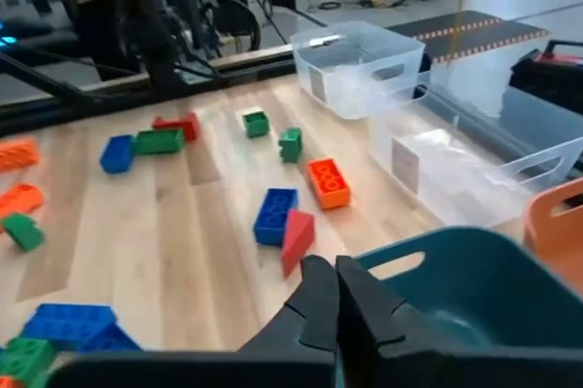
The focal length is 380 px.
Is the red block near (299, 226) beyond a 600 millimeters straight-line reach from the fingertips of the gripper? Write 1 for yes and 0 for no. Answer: 0
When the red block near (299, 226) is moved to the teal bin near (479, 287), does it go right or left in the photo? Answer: Right
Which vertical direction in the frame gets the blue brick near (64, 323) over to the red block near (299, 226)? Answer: Up
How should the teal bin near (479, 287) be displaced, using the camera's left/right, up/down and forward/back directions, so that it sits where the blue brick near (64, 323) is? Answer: Left by 314 millimeters, down by 34 millimeters, forward by 26 millimeters
